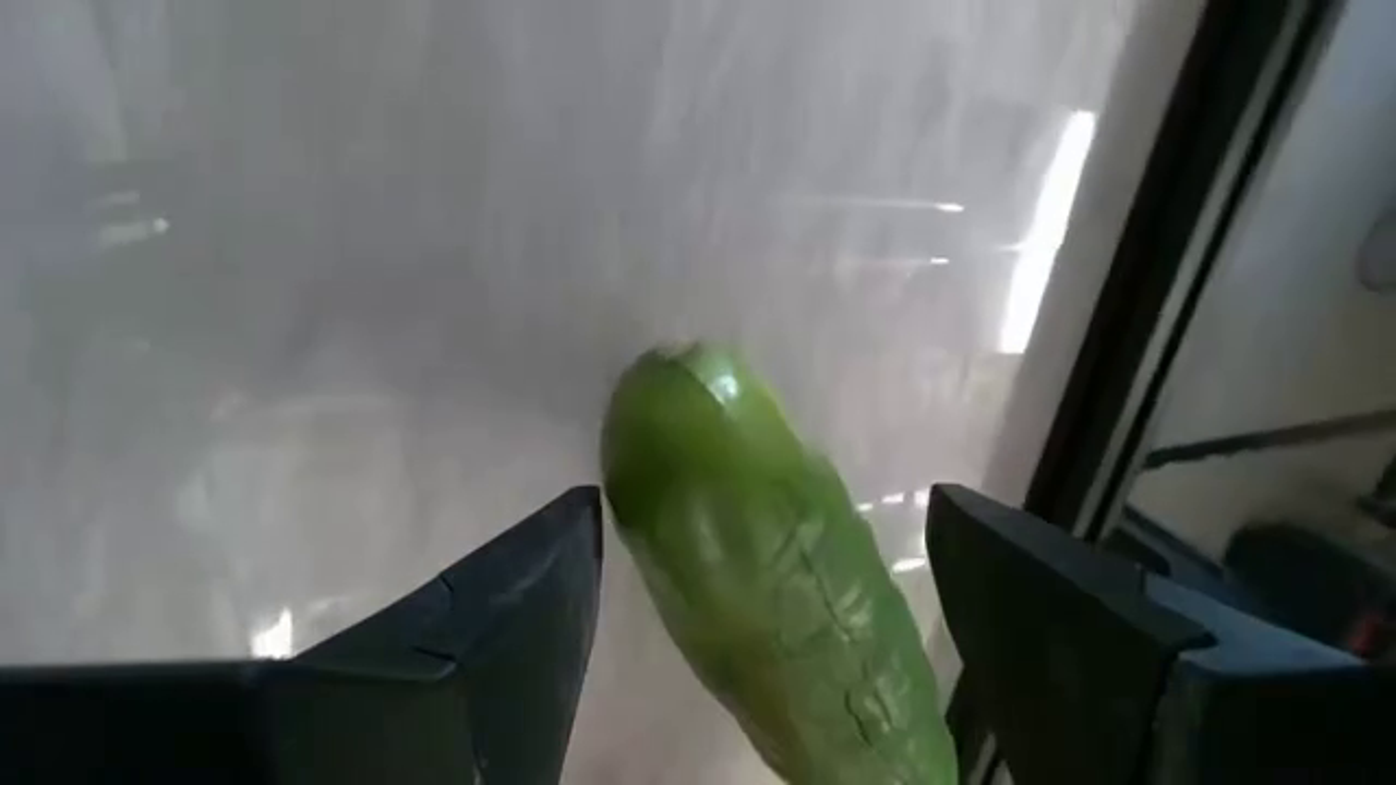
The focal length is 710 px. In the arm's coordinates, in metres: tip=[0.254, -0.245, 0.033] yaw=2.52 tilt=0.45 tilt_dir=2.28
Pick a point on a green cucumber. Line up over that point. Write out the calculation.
Green cucumber: pixel (768, 587)
Spot straight below the gripper: (770, 506)
Offset right in the image ≈ -0.002 m
Offset up in the image ≈ -0.013 m
Image right, in the arm's axes = (cos(yaw), sin(yaw)) = (cos(2.52), sin(2.52)) = (-0.813, 0.582)
Image up, in the arm's axes = (-sin(yaw), cos(yaw)) = (-0.582, -0.813)
Move = offset right × image right + offset up × image up = -0.002 × (-0.813, 0.582) + (-0.013) × (-0.582, -0.813) = (0.009, 0.009) m
New position = tip + move = (0.254, -0.245) + (0.009, 0.009) = (0.263, -0.236) m
Distance to move = √(0.009² + 0.009²) = 0.013 m
Lined up before moving (within 0.02 m)? 0.013 < 0.02, so yes
